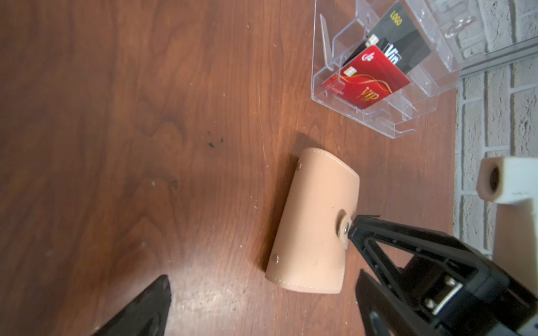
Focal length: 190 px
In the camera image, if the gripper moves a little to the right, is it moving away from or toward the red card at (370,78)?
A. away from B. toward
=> B.
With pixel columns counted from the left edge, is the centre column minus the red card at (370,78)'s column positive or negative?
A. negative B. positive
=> A.
